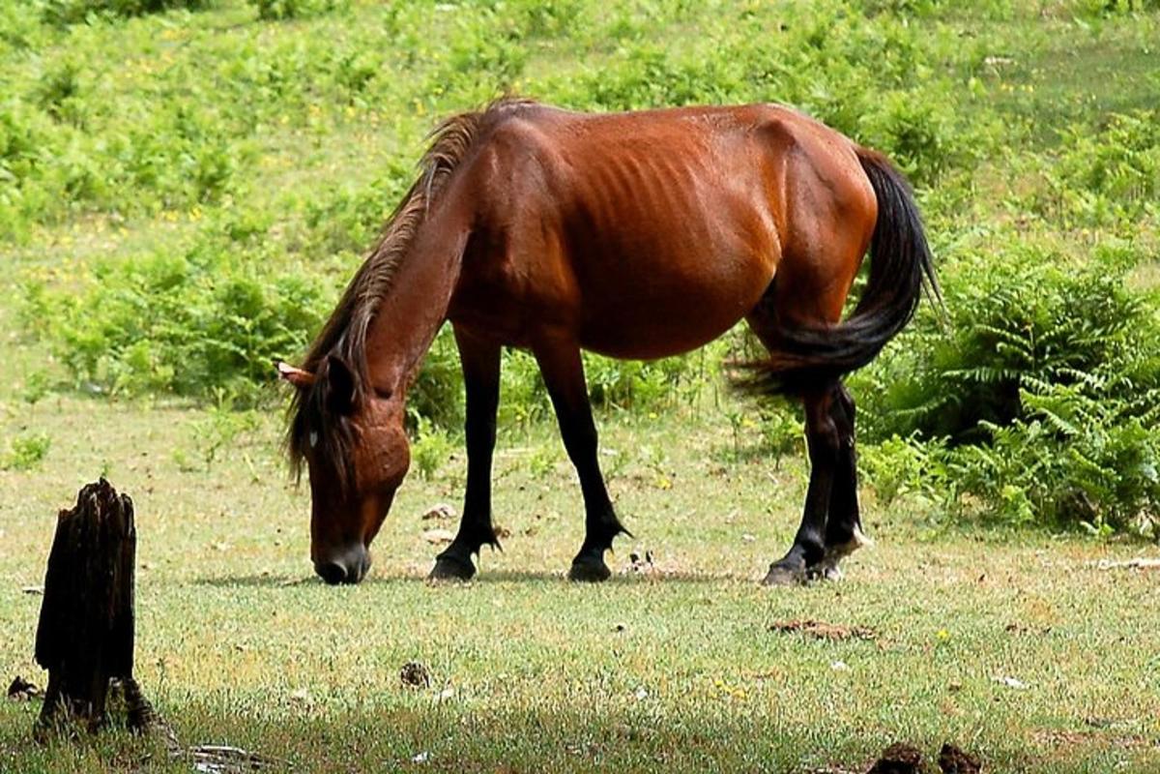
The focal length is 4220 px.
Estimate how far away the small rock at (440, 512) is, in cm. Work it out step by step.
Opposite edges: (421, 515), (455, 514)
Real size ~ 20.0 cm
Size in pixels = sqrt((455 - 421)**2 + (515 - 514)**2) = 34 px
Distance from the camera = focal length * real size / size in pixels = 4220 * 20.0 / 34 = 2482.4 cm
